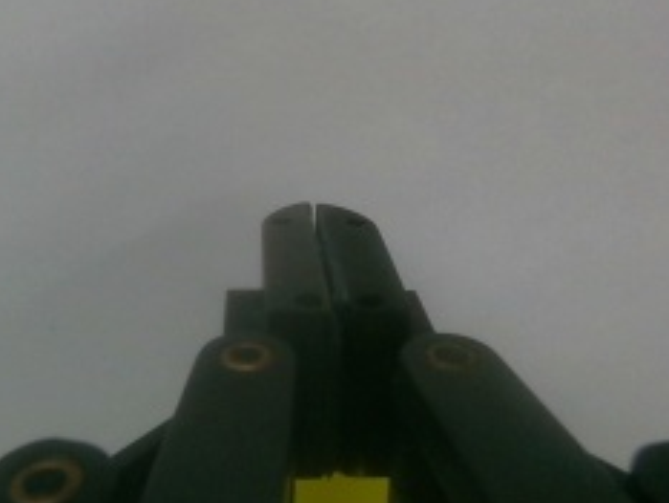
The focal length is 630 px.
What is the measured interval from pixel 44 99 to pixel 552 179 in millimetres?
123

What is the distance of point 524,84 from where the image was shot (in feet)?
0.519

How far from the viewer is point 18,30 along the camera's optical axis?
0.499ft

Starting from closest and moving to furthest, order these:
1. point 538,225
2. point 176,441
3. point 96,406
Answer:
point 176,441 → point 96,406 → point 538,225

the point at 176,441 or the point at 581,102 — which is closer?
the point at 176,441

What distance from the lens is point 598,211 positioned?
0.148m

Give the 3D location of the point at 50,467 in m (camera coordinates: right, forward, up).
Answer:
(-0.027, 0.057, -0.021)

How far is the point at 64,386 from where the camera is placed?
123mm

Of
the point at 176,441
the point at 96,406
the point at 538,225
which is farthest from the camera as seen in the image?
the point at 538,225

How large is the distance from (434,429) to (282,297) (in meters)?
0.026

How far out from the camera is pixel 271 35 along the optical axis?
15.8 cm

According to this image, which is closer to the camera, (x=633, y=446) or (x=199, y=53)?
(x=633, y=446)

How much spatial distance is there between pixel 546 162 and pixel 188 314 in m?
0.089

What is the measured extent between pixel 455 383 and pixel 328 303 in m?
0.019

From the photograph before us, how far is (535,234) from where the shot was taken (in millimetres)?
144

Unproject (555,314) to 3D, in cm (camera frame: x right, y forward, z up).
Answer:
(4.5, 13.8, -1.3)

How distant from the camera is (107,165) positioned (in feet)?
0.462

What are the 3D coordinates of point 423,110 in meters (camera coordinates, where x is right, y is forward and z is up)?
(0.021, 0.153, 0.034)

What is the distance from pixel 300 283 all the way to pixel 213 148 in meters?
0.071

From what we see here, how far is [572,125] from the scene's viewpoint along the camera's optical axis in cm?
15.5

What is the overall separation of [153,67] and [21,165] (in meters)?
0.041

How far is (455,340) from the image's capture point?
0.080 metres

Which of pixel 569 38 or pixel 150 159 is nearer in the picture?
pixel 150 159
